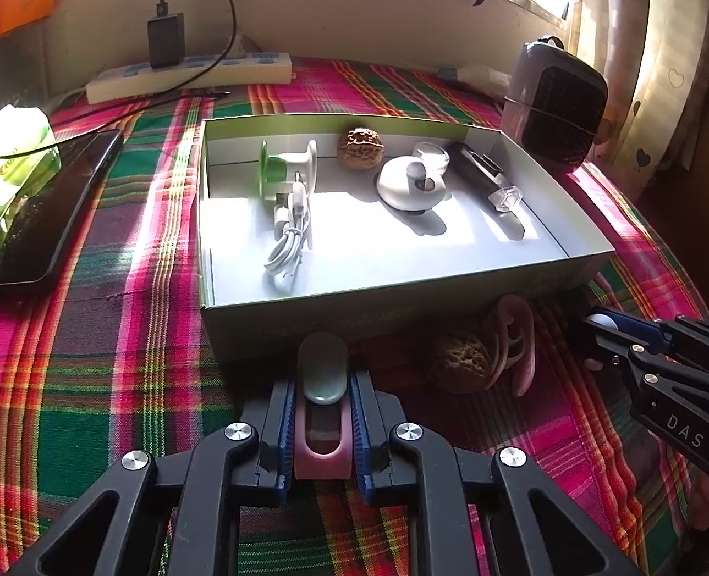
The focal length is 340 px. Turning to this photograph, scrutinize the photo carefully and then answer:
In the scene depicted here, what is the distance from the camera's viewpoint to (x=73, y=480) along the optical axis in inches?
3.03

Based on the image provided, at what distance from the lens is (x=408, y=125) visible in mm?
227

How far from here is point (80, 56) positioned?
0.925 feet

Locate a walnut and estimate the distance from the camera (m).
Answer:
(361, 149), 0.204 m

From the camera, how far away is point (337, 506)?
9.9 cm

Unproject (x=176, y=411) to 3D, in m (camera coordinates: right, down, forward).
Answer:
(-0.065, 0.047, 0.107)

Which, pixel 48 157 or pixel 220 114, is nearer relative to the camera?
pixel 48 157

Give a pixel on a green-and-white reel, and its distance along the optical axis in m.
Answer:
(286, 171), 0.172 m

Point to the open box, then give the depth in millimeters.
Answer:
[432,292], 127 millimeters

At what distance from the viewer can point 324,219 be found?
0.606 feet

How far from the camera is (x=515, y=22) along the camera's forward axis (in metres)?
0.43

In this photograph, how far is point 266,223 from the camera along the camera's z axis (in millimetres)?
174

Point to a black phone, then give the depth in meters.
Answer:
(47,215), 0.137 meters

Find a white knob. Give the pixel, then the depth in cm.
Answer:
(410, 182), 19.6 cm

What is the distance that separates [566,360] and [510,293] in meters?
0.06

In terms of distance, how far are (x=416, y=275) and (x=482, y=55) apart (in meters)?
0.56

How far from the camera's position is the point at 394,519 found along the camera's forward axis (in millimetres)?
99

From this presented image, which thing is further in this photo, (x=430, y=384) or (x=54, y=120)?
(x=54, y=120)

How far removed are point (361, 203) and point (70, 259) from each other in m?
0.17

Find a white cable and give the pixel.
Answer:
[292, 242]

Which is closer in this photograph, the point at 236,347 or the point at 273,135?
the point at 236,347

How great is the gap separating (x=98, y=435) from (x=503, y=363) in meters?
0.16

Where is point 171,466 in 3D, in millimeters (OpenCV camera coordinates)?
(-44, 45, 66)
